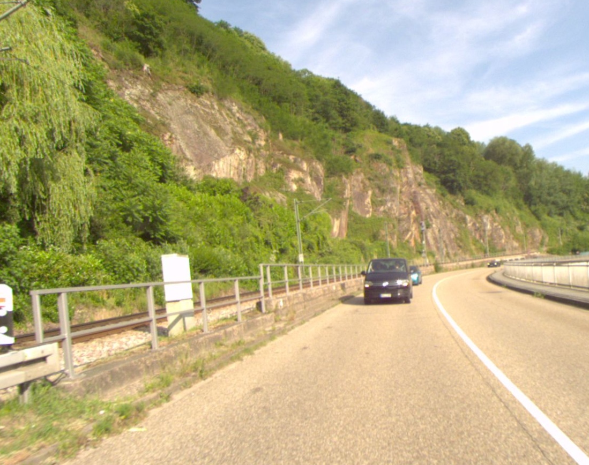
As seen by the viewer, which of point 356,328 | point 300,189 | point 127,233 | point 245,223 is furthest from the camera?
point 300,189

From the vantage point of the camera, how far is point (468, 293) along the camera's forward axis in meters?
23.7

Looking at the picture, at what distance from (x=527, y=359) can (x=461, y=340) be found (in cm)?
229

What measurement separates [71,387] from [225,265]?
2390 cm

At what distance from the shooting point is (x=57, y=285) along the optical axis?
17216 mm

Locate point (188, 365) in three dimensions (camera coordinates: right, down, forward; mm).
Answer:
(-1690, 2266, 8517)

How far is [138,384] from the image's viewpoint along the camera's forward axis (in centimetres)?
704

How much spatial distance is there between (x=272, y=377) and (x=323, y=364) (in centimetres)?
117

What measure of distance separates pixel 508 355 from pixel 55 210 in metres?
17.9

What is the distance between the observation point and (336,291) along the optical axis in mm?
24440

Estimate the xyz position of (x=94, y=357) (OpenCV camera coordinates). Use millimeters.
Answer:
(-3611, 2379, 9857)

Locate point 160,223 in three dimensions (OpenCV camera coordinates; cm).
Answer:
(-772, -43, 3187)

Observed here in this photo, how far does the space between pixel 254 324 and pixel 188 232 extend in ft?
74.0

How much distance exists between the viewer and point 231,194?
50383mm

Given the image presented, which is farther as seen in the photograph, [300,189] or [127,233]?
[300,189]

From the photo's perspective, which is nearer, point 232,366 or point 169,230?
point 232,366

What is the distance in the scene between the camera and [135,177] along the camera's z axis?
31595 mm

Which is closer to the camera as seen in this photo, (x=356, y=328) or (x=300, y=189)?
(x=356, y=328)

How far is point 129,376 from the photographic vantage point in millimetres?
6931

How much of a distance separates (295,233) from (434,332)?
42240 mm

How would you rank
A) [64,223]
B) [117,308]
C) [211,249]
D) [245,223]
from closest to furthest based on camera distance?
[117,308] → [64,223] → [211,249] → [245,223]

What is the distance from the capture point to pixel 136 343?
11.1 metres

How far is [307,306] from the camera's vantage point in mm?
17937
